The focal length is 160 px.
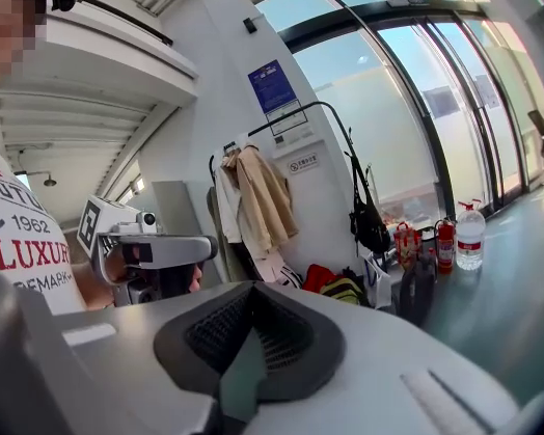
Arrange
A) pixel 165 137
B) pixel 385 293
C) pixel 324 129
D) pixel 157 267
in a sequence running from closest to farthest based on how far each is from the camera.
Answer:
1. pixel 157 267
2. pixel 385 293
3. pixel 324 129
4. pixel 165 137

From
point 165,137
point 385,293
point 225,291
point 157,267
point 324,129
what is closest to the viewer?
point 225,291

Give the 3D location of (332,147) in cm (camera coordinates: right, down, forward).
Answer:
(47.9, -53.1, 111.1)

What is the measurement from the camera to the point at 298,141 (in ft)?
3.817

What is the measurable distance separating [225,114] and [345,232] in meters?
1.540

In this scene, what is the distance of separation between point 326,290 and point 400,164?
1.356m

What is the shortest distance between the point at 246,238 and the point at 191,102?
5.455 feet

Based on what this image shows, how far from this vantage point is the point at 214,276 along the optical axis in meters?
1.580

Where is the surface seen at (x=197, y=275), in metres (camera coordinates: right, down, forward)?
(-0.090, 0.073, 0.175)

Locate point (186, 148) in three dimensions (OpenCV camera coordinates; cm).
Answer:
(-96.6, -77.1, 151.7)

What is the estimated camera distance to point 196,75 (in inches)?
49.68

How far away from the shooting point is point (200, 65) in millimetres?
1229

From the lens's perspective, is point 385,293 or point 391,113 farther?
point 391,113

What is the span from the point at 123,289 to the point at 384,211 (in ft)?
6.650

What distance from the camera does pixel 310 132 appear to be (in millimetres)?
1118

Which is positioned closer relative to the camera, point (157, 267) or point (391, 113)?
point (157, 267)

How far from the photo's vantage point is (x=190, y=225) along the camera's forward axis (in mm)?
1556

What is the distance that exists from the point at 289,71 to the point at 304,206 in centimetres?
118.9

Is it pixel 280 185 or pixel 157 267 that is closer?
pixel 157 267

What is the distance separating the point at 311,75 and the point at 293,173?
1171mm

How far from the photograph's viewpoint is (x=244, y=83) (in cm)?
114.7

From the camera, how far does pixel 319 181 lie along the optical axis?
1.233 metres

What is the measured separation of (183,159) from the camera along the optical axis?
1.560 m
